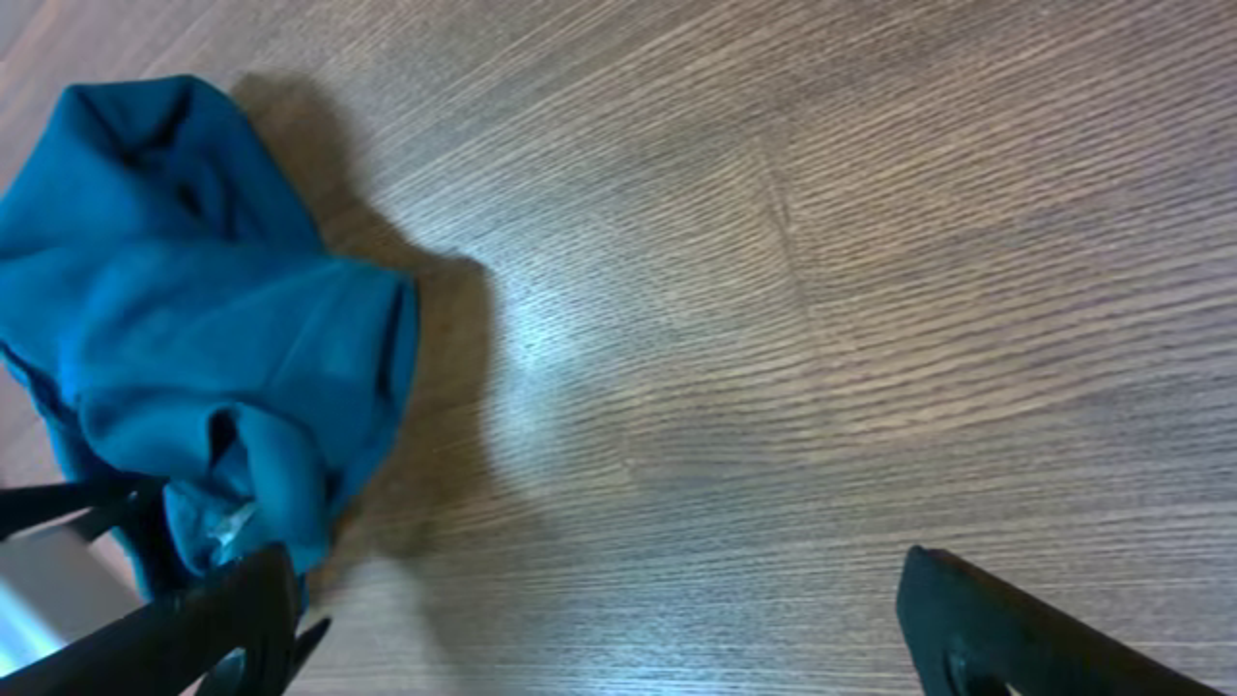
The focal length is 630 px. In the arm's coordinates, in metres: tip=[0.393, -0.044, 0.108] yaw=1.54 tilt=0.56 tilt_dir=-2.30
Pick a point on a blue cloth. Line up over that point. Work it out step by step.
Blue cloth: pixel (207, 345)
Where the gripper would land: (775, 431)
Gap right in the picture: about -0.200 m
Gap up in the picture: about 0.023 m
Picture right, in the arm's axes = (cos(yaw), sin(yaw)) = (cos(1.54), sin(1.54)) = (0.031, 1.000)
Picture up, in the arm's axes = (-sin(yaw), cos(yaw)) = (-1.000, 0.031)
Move = gap right * picture right + gap up * picture up = -0.200 * (0.031, 1.000) + 0.023 * (-1.000, 0.031) = (-0.029, -0.199) m
New position = tip + move = (0.393, -0.044) + (-0.029, -0.199) = (0.364, -0.243) m
Distance to move = sqrt((-0.029)^2 + (-0.199)^2) = 0.201 m
Already lined up (within 0.02 m)? 0.201 >= 0.02, so no
